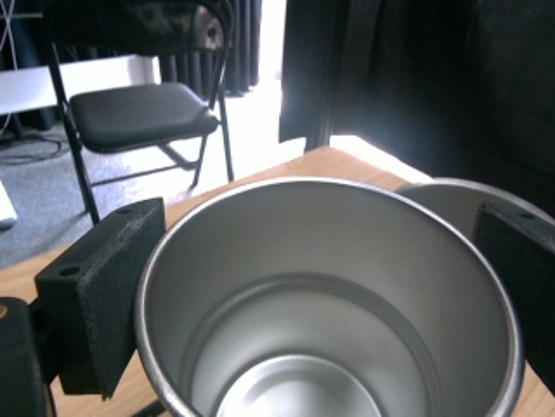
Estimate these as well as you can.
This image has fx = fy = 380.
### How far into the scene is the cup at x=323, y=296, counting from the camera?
0.112m

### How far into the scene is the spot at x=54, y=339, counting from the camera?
0.064m

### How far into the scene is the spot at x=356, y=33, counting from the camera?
1.361m

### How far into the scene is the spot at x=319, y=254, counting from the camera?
0.106m

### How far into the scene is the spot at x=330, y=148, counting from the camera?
0.591m

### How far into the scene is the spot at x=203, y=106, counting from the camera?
1.133m

